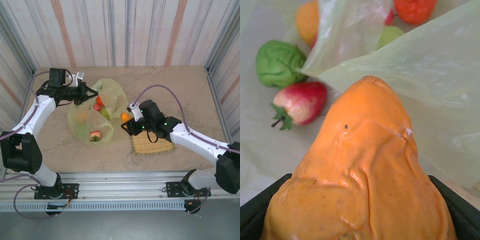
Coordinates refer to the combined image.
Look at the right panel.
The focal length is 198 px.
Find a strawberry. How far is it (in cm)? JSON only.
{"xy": [301, 102], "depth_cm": 24.4}
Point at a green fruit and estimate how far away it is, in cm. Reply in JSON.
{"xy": [276, 64], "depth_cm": 26.1}
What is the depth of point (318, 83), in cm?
28.3
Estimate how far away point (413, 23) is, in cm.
27.8
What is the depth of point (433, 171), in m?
0.213
